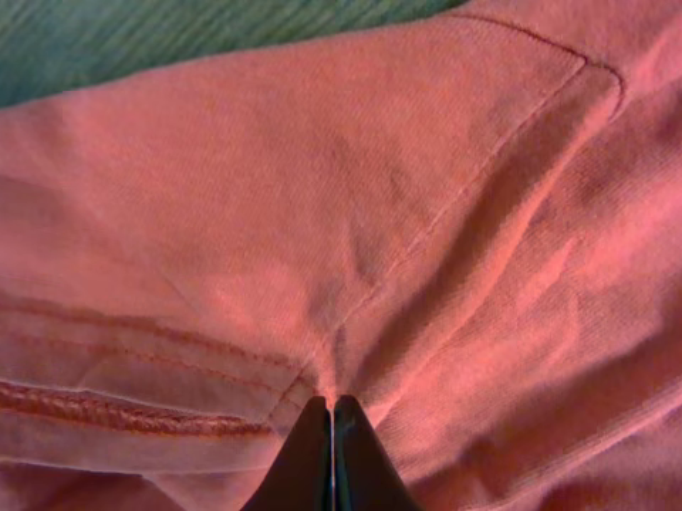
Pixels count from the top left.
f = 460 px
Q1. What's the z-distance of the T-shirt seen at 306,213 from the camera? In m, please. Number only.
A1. 0.093

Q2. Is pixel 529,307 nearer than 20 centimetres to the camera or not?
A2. yes

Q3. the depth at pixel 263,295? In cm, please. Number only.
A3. 9.8

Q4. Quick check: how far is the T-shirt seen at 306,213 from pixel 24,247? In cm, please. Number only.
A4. 6.1

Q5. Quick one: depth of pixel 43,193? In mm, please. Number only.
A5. 97

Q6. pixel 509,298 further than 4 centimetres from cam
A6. yes

